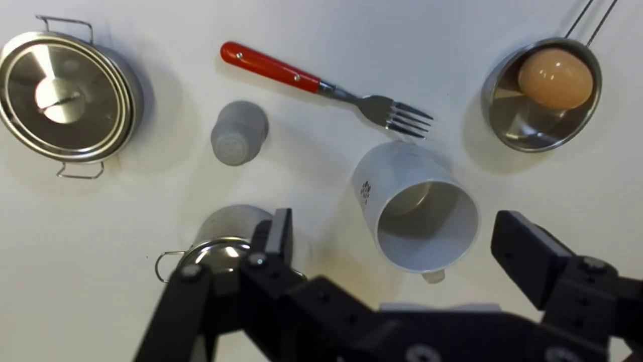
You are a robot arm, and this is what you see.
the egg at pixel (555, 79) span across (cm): 6
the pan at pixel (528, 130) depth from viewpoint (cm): 34
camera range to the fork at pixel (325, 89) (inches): 13
